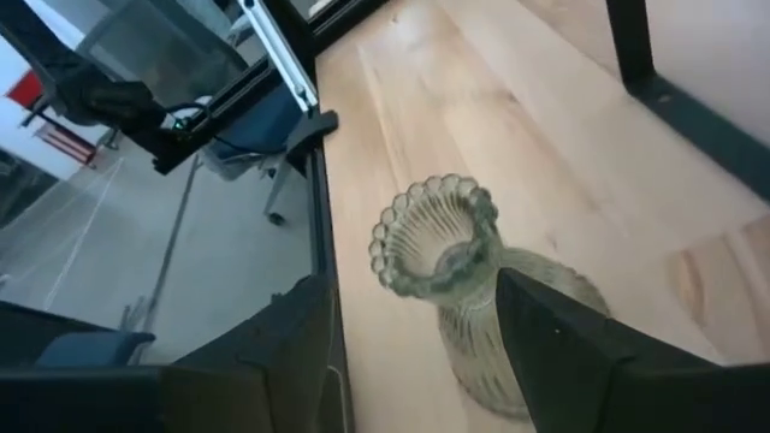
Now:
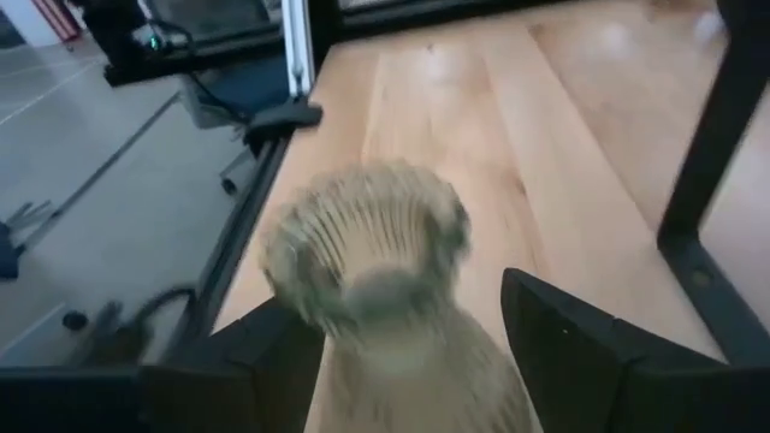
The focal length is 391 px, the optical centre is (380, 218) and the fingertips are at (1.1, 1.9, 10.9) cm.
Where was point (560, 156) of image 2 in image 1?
[532, 59]
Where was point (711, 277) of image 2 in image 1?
[671, 94]
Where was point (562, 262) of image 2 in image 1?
[562, 139]
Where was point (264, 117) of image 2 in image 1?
[293, 139]
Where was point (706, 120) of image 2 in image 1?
out of view
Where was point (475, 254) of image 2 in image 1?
[498, 163]
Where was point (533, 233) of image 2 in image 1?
[534, 128]
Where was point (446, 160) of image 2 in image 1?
[448, 104]
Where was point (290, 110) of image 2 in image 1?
[310, 124]
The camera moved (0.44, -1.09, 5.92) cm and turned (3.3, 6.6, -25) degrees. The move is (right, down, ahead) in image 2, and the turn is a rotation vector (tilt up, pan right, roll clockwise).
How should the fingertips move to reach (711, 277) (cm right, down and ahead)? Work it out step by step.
Same point in image 1: (671, 94)
Lens distortion: small
Without the rotation = (671, 94) rotated by (-3.3, -6.6, 25) degrees = (623, 240)
Disparity in x = 623 - 711 = -88 px
Pixels from centre = 623 - 380 = 243 px
Depth = (focal length * move right - pixels from centre * move ahead) / disparity = (391 * 0.44 - 243 * 5.92) / (-88) = (172.04 - 1438.56) / (-88) = -1266.52 / (-88) = 14.4 cm
Right of the camera: about 12.4 cm
Down from the camera: about 2.2 cm
From the fingertips = (right, down, depth) - fingertips = (12.4, 2.2, 14.4) - (1.1, 1.9, 10.9) = (11.3, 0.3, 3.5) cm
Between the fingers? no
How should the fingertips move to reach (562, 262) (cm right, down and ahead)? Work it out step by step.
Same point in image 1: (562, 139)
Lens distortion: small
Without the rotation = (562, 139) rotated by (-3.3, -6.6, 25) degrees = (521, 235)
Disparity in x = 521 - 562 = -41 px
Pixels from centre = 521 - 380 = 141 px
Depth = (focal length * move right - pixels from centre * move ahead) / disparity = (391 * 0.44 - 141 * 5.92) / (-41) = (172.04 - 834.72) / (-41) = -662.68 / (-41) = 16.2 cm
Right of the camera = (x - centre x) * depth / focal length = (562 - 380) * 16.2 / 391 = 7.5 cm
Down from the camera = (y - centre y) * depth / focal length = (262 - 218) * 16.2 / 391 = 1.8 cm
From the fingertips = (right, down, depth) - fingertips = (7.5, 1.8, 16.2) - (1.1, 1.9, 10.9) = (6.4, -0.1, 5.3) cm
Between the fingers? no
